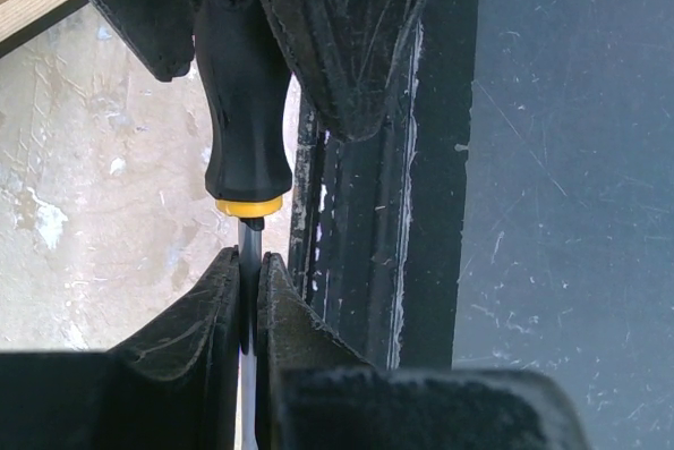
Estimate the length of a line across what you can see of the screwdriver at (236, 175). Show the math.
True size: about 2.0 cm
Opposite edges: (205, 178), (290, 171)
Size in the image = sqrt((290 - 205)^2 + (178 - 171)^2) = 85 px
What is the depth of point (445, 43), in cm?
35.1
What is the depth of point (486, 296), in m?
0.357
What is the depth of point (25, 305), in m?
0.262
